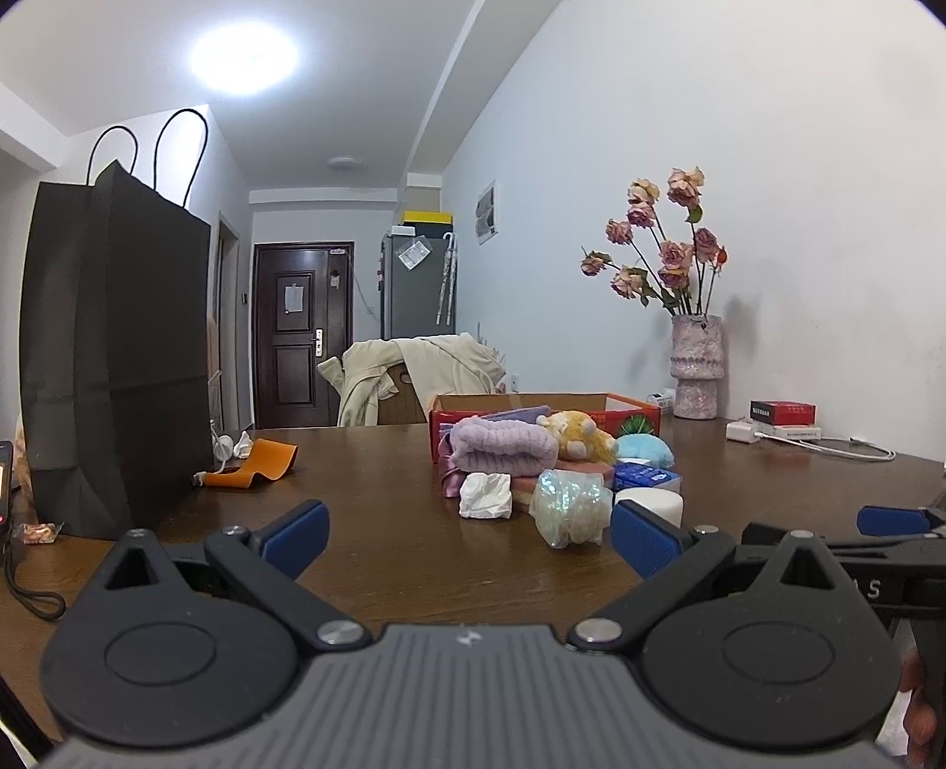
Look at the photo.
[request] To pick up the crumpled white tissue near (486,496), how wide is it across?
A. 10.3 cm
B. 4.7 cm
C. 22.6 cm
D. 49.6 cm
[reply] B
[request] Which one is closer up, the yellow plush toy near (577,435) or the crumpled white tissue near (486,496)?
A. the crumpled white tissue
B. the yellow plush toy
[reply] A
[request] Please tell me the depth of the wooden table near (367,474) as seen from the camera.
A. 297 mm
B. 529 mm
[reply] B
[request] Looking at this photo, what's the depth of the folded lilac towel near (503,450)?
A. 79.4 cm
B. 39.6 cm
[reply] B
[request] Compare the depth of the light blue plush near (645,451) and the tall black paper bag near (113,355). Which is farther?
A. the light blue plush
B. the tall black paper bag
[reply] A
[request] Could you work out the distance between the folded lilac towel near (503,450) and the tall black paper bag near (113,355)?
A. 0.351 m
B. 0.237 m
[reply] A
